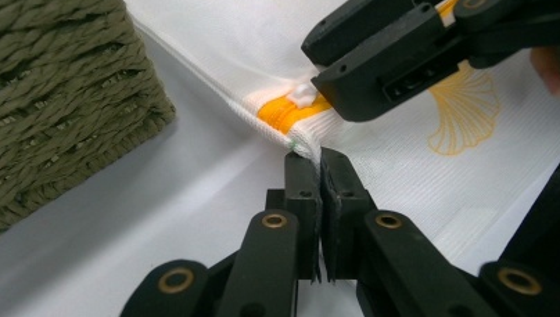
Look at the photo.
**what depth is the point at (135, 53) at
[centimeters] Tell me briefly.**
In this image, the depth of the point at (135, 53) is roughly 8.8 centimeters.

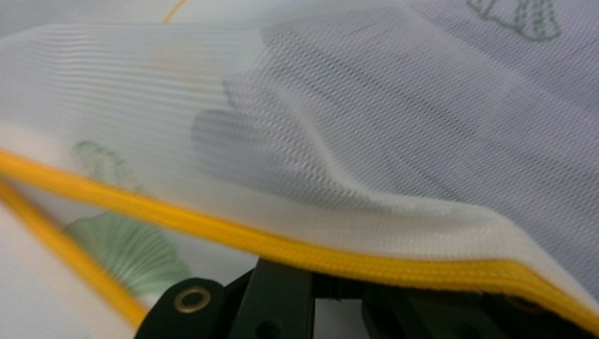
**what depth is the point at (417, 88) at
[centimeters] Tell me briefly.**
In this image, the depth of the point at (417, 88) is roughly 11.0 centimeters.

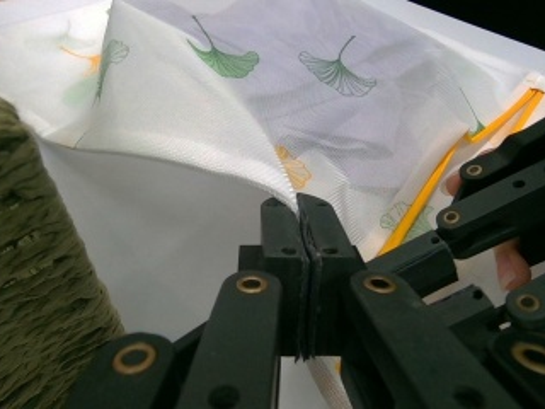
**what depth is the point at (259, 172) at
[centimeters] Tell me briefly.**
In this image, the depth of the point at (259, 172) is roughly 11.7 centimeters.

